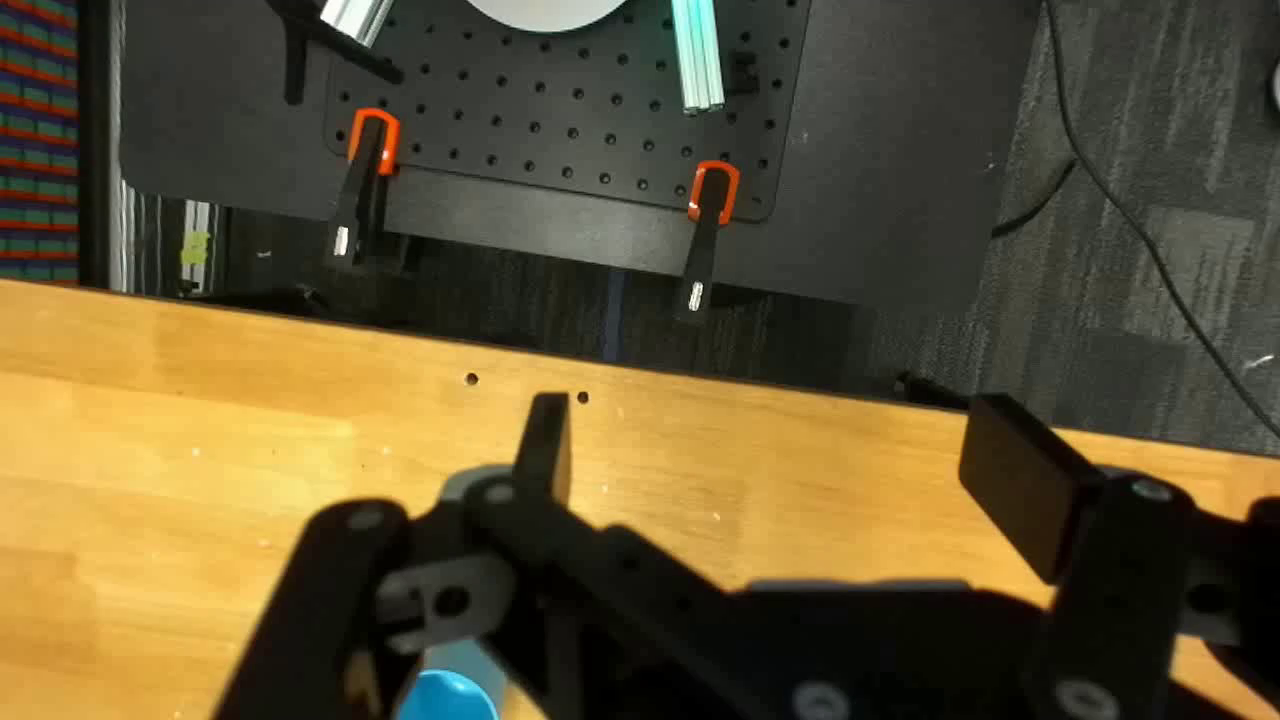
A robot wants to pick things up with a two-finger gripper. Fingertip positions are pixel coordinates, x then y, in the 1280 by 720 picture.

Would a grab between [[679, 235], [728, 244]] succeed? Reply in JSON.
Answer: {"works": true}

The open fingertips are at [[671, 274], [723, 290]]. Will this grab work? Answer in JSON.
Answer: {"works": true}

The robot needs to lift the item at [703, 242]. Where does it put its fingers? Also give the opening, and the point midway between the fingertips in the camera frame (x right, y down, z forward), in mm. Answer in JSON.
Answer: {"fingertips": [[675, 239], [730, 249]], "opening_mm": 38, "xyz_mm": [40, -79, 492]}

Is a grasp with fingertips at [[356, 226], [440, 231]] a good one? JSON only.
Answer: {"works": false, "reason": "finger_hits_object"}

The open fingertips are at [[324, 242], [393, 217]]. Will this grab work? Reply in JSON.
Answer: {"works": true}

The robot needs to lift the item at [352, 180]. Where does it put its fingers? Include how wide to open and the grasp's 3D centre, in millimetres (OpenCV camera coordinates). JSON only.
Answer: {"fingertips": [[327, 196], [404, 203]], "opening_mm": 53, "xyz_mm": [-188, -111, 499]}

